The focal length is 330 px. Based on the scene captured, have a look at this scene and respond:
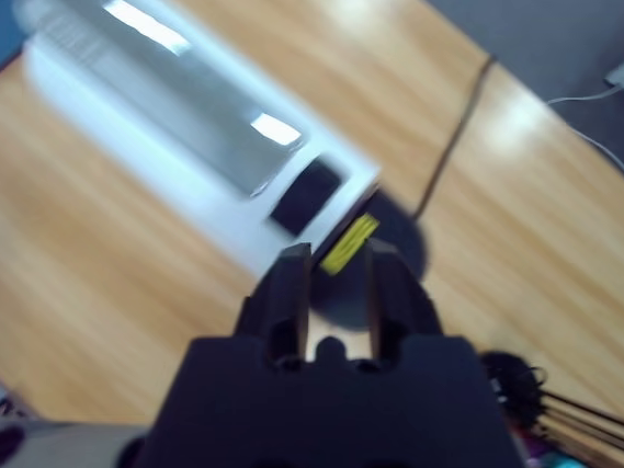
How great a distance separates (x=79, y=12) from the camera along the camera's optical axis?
0.599ft

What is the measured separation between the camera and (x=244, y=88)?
0.185 meters

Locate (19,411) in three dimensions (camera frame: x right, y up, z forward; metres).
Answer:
(-0.299, -0.181, 0.324)

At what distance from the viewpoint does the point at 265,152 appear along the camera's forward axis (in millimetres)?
176

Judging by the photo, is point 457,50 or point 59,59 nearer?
point 59,59

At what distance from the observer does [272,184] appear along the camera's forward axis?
0.173 m

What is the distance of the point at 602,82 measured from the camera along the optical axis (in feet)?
4.451

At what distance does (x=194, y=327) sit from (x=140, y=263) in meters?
0.093

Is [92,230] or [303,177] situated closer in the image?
[303,177]

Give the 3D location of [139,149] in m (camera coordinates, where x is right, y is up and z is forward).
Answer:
(-0.094, 0.046, 0.188)

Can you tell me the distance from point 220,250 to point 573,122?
1577mm

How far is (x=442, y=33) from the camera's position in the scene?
17.50 inches

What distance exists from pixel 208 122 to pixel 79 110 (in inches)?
3.06

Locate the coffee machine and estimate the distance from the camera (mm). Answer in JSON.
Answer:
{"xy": [179, 147], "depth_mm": 176}

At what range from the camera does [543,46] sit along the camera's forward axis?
4.466ft

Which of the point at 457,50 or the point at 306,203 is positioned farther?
the point at 457,50

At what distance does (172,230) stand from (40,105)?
210 mm

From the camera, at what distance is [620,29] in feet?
4.634
